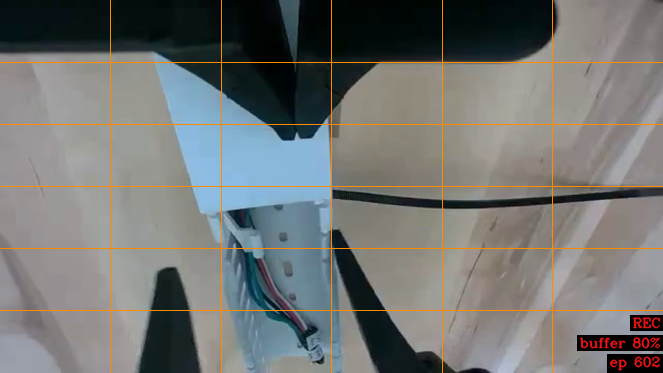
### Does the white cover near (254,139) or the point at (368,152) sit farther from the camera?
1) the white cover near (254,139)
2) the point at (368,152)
2

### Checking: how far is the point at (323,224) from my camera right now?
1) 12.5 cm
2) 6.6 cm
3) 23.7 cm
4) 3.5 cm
1

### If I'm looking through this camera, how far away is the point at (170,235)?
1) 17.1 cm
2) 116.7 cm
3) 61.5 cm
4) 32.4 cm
1

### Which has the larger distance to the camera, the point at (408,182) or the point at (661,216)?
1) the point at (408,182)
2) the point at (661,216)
2

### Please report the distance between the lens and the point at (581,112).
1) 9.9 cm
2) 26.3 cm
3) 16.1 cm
3

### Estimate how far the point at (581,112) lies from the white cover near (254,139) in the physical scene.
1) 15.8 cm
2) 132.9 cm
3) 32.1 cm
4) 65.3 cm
1

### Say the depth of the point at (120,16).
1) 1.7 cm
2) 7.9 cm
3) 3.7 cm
3

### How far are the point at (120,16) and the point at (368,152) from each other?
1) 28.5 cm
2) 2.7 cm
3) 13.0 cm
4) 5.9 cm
3

